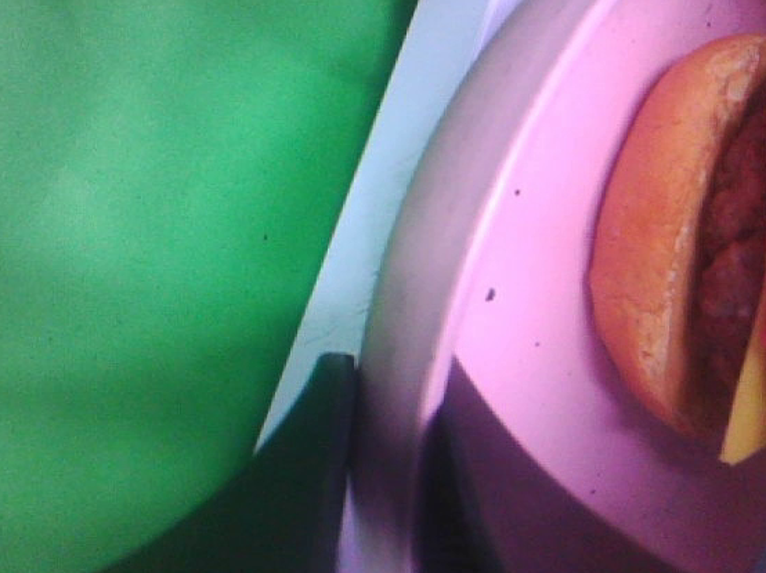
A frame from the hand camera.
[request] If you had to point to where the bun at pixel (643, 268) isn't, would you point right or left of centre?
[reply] Left
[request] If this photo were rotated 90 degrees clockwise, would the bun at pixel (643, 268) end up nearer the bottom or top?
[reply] Bottom
